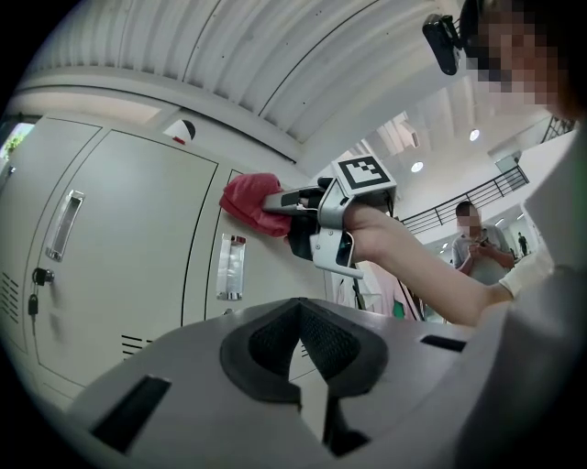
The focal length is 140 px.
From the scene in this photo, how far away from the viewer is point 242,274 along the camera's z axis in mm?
220

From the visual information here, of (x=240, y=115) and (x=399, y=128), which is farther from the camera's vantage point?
(x=399, y=128)

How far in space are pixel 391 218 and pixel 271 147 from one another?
4.275 feet

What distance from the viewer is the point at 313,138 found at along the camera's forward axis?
3.787ft

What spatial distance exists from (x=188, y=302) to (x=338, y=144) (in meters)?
1.335

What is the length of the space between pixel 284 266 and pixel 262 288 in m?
0.067

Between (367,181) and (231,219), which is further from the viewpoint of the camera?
(231,219)

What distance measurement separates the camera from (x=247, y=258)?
0.235 metres

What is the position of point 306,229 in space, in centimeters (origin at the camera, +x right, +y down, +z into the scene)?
(1.7, -0.4, 21.1)

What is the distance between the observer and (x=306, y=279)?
305 millimetres

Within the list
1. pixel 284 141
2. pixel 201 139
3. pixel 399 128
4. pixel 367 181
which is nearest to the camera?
pixel 367 181

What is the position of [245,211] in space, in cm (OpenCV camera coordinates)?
(-8.0, -3.4, 21.1)

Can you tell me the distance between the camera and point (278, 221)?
218 mm

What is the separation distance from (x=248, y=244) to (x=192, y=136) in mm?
330

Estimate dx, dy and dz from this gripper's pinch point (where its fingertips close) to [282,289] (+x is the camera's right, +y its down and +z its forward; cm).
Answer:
(-3.3, 5.8, 14.9)

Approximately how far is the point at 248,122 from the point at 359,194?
3.951 ft

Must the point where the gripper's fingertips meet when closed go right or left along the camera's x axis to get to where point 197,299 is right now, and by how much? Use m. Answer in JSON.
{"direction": "left", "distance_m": 0.148}

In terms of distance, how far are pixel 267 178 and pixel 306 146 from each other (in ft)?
4.118

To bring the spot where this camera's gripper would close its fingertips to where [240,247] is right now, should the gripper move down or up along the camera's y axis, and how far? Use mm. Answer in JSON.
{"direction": "up", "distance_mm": 26}

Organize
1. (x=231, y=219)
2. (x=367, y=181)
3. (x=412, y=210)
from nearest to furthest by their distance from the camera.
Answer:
(x=367, y=181)
(x=231, y=219)
(x=412, y=210)

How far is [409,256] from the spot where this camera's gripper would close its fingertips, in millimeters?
138

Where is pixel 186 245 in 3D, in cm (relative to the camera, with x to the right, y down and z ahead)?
(-16.3, 1.9, 17.6)

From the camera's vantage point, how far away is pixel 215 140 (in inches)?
30.91

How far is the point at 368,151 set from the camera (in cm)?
341.8

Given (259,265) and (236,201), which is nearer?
(236,201)

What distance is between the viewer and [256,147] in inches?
40.35

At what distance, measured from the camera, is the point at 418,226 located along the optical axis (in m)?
3.993
